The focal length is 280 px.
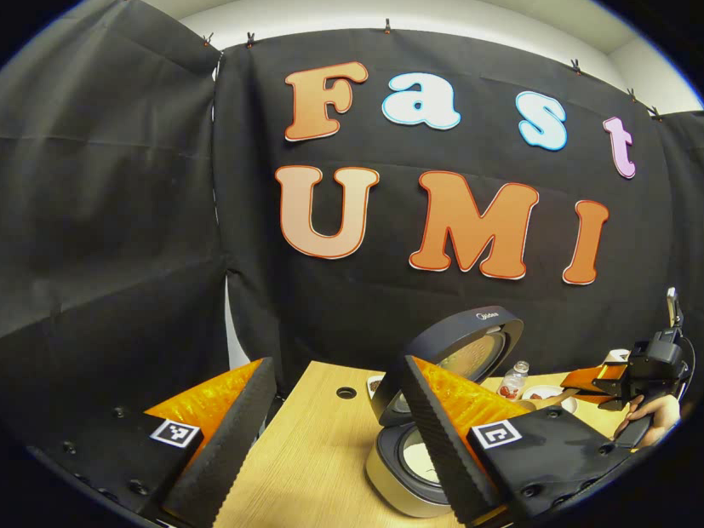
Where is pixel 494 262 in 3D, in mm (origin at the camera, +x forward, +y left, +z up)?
(698, -403, 0)

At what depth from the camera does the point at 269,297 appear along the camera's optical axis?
936 millimetres

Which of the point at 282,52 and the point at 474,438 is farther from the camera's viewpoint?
the point at 282,52

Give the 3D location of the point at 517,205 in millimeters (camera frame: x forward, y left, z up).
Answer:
(657, -473, 180)

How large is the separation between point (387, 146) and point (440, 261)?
0.396 meters

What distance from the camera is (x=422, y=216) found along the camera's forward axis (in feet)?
2.330

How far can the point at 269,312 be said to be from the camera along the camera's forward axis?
37.37 inches

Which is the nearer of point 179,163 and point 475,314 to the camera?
point 475,314

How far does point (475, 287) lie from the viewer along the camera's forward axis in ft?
2.376

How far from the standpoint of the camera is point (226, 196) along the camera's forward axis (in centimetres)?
83.0

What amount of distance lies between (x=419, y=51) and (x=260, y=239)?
3.035ft

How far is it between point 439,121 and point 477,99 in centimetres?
17.1

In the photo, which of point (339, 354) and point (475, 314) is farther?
point (339, 354)

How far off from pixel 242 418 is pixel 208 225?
34.03 inches

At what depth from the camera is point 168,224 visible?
24.95 inches

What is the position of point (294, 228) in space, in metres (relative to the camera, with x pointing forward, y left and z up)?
(0.819, 0.178, 0.123)

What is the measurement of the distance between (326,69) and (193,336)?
1.082 metres

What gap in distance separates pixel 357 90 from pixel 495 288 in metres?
0.789

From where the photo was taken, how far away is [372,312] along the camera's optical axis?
810 millimetres

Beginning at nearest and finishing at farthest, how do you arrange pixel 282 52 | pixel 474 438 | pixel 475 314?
pixel 474 438, pixel 475 314, pixel 282 52

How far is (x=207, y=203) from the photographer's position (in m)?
0.796

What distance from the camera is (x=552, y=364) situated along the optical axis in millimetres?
715

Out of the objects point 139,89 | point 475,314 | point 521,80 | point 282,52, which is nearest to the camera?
point 475,314
